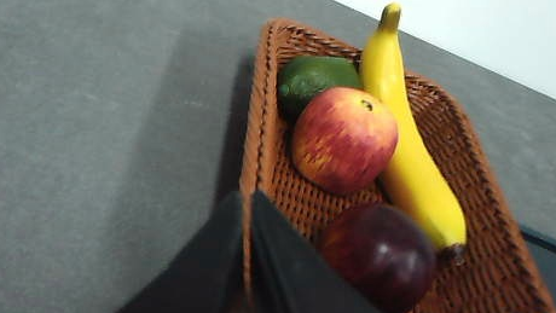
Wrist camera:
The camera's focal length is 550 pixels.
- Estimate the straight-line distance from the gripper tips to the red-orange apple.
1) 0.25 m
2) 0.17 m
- 1)
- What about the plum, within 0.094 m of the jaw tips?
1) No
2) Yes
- 1)
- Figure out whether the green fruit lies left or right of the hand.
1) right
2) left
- 1)
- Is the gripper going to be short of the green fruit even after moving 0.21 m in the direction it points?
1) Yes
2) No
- 1)
